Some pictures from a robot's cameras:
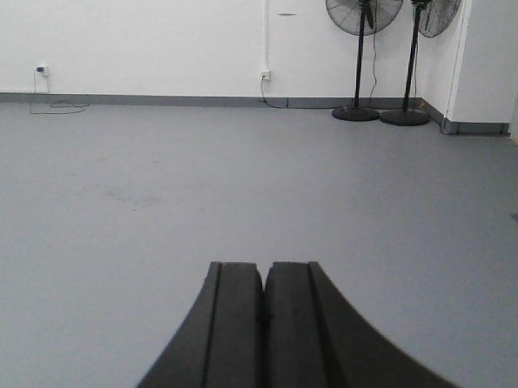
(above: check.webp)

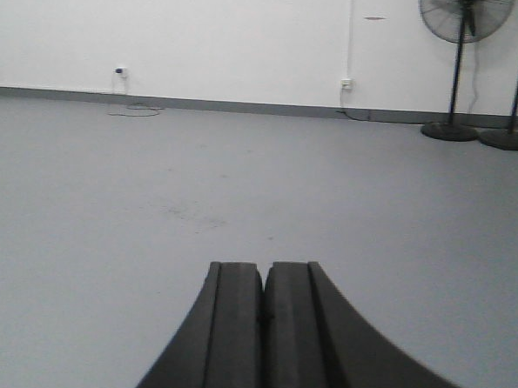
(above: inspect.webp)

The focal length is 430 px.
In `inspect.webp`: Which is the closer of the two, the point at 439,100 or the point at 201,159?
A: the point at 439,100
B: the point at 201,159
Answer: B
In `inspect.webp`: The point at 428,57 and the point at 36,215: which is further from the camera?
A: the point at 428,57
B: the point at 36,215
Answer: A
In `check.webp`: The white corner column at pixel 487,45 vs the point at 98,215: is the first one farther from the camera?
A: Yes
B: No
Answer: A
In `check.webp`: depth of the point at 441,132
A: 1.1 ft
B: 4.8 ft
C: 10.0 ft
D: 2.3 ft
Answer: C
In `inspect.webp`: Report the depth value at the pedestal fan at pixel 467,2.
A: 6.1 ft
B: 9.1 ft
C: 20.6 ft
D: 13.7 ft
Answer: B
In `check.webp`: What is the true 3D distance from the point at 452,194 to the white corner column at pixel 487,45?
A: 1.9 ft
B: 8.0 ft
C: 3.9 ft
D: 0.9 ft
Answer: C
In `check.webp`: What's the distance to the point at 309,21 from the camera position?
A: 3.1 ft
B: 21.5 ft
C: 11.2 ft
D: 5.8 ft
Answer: C
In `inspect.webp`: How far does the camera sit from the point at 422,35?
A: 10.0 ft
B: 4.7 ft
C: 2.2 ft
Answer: A
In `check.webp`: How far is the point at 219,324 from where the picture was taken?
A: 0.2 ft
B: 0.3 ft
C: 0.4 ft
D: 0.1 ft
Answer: C
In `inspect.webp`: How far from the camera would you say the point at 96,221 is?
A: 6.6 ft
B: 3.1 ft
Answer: A
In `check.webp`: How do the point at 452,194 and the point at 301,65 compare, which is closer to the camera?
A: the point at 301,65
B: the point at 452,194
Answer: B
